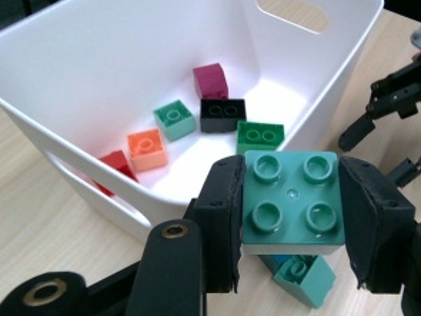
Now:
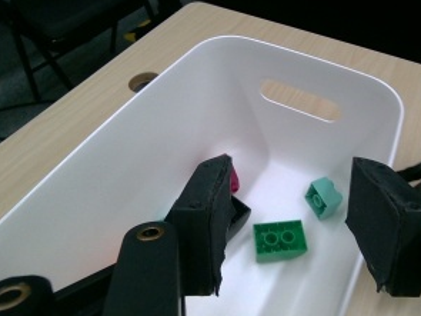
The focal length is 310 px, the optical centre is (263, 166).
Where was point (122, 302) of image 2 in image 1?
on the gripper
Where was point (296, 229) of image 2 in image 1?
[277, 131]
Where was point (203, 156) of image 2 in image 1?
[196, 64]
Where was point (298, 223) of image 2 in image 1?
[281, 127]
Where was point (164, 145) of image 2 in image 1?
[162, 33]
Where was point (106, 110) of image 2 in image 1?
hidden
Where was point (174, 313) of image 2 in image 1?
on the gripper
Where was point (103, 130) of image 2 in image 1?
out of view
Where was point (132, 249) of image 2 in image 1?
on the gripper
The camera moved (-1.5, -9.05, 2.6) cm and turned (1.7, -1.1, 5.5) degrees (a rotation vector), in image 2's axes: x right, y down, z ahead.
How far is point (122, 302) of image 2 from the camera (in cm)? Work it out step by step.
Match in image 1: it moves with the camera, so can't triangulate
Depth by eye ≈ 5.1 cm
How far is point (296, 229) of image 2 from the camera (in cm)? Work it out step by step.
Match in image 1: (277, 131)
Lens distortion: small
With the camera's turn undone = (277, 131) rotated by (-1.7, 1.1, -5.5) degrees = (280, 139)
Parallax in y = 139 - 229 = -90 px
Pixels from centre = 139 - 166 = -27 px
Depth = (focal length * move down - pixels from centre * move ahead) / parallax = (310 * (-9.05) - (-27) * 2.6) / (-90) = (-2805.5 - (-70.2)) / (-90) = -2735.3 / (-90) = 30.4 cm
